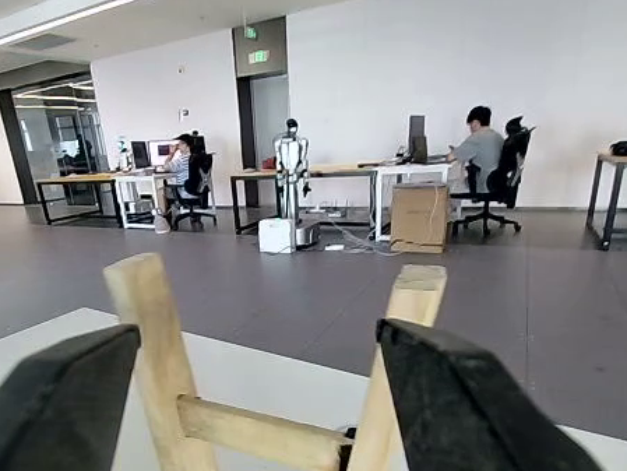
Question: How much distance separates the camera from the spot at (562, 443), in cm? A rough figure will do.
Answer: approx. 6 cm

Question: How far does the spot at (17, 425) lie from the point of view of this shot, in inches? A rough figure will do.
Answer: approx. 2 in

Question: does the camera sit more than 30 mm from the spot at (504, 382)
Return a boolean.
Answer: true

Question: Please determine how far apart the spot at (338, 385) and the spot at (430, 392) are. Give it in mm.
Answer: approx. 406 mm

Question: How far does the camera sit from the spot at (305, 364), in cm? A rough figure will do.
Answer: approx. 50 cm

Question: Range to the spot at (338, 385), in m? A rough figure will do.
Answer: approx. 0.46 m

